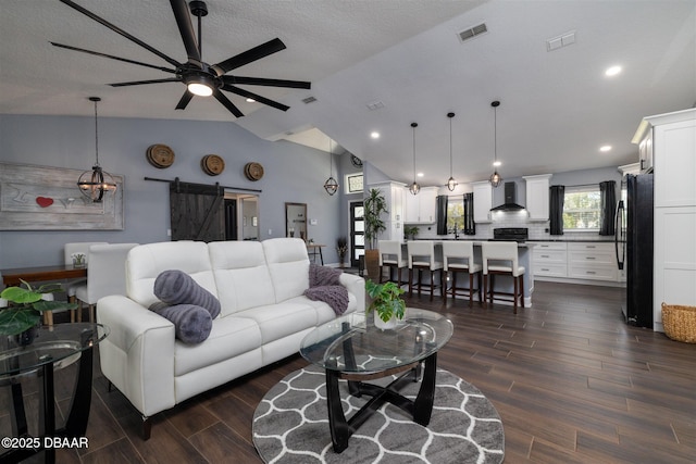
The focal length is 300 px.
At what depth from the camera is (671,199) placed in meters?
3.11

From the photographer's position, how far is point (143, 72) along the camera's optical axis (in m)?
3.50

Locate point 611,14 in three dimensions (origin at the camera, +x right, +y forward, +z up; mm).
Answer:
(2786, 3129, 2298)

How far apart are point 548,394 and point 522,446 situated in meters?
0.67

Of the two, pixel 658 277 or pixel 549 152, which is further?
pixel 549 152

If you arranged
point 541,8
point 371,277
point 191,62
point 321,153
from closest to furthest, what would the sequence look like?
point 191,62 < point 541,8 < point 371,277 < point 321,153

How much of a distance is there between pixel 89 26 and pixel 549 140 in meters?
6.64

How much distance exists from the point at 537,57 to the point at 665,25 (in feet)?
3.78

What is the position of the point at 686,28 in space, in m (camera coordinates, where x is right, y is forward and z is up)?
(3.64, 3.18, 2.18)

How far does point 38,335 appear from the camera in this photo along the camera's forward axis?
5.14 feet

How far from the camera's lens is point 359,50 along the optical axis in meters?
3.82

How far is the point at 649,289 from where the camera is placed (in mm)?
3316

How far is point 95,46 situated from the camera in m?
2.89

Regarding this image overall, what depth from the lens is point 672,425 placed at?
5.75 feet

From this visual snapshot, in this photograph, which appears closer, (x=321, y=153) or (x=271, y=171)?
(x=271, y=171)

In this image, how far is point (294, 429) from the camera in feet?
5.84

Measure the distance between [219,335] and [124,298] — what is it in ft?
2.68

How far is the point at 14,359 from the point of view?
52.7 inches

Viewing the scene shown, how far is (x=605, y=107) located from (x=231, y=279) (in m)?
5.75

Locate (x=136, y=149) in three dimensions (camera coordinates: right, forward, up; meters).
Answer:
(-3.82, 5.35, 1.49)

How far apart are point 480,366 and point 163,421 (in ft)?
7.88

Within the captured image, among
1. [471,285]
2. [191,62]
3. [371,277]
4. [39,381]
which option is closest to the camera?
[39,381]

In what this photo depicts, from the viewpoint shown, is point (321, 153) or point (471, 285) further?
point (321, 153)
